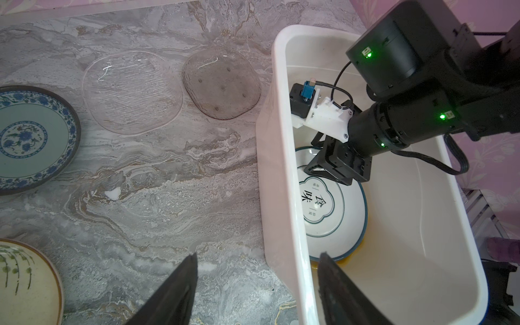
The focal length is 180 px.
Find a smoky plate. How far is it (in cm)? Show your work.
Pixel: (222, 84)
Opposite edges: (201, 50), (241, 114)
Size in the image = √((241 - 201)² + (114 - 50)²) = 75 px
True size ≈ 15.4 cm
Depth = focal length × true size / size in the image = 180 × 15.4 / 75 = 37.0 cm
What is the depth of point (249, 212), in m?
0.330
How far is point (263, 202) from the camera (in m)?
0.296
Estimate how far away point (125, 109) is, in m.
0.315
